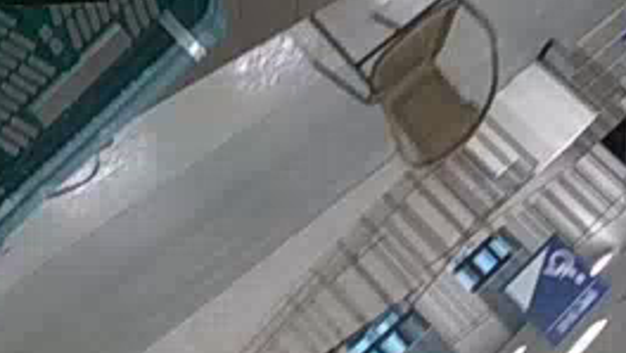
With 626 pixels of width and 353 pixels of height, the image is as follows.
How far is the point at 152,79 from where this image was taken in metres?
0.181

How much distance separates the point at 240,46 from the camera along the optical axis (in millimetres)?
662

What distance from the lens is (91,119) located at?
0.180m

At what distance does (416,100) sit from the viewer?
2085 millimetres

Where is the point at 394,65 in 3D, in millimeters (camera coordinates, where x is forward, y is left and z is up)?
(1855, -296, 400)

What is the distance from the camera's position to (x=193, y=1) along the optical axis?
181 mm

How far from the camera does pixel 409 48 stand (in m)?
1.848

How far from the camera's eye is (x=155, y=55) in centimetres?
17.9

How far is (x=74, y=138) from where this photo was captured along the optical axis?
18.1 cm

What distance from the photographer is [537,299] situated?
3729mm

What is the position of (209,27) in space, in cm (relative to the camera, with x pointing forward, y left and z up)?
(18.3, 3.5, 5.1)
